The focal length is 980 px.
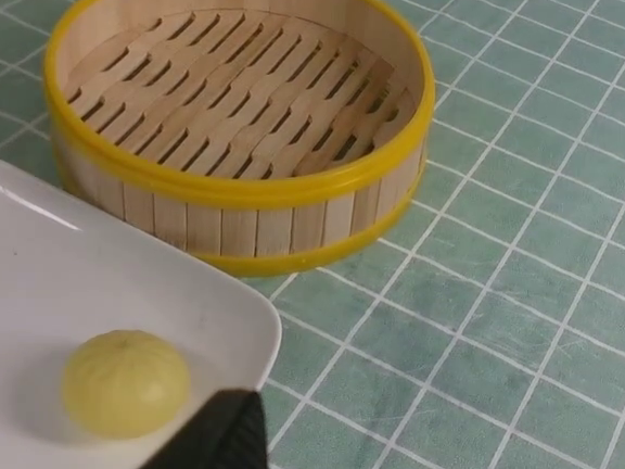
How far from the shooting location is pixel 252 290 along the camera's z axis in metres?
0.514

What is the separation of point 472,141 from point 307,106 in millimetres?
116

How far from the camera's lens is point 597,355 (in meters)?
0.534

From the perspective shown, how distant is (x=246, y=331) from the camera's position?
51.0 cm

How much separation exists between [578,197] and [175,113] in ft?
0.852

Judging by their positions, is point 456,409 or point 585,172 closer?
point 456,409

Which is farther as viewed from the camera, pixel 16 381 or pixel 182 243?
pixel 182 243

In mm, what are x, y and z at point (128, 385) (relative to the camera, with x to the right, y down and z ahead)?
(-81, 67, 452)

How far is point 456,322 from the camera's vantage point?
0.544 metres

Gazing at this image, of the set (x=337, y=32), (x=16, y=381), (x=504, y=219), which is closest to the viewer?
(x=16, y=381)

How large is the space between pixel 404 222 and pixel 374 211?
4.0 cm

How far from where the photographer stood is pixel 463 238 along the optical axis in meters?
0.590

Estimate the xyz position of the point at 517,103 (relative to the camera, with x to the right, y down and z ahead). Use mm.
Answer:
(145, -93, 688)

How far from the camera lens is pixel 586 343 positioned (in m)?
0.538

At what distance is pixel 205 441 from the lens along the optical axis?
102mm

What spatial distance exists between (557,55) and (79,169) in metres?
0.372

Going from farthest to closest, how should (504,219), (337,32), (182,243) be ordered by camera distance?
1. (337,32)
2. (504,219)
3. (182,243)

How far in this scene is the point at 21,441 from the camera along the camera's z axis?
47.2 cm

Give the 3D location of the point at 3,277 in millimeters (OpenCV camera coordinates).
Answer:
(-159, 22, 536)

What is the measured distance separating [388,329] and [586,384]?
0.110 metres

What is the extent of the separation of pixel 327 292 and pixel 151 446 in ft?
0.432

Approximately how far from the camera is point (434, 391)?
0.510 meters
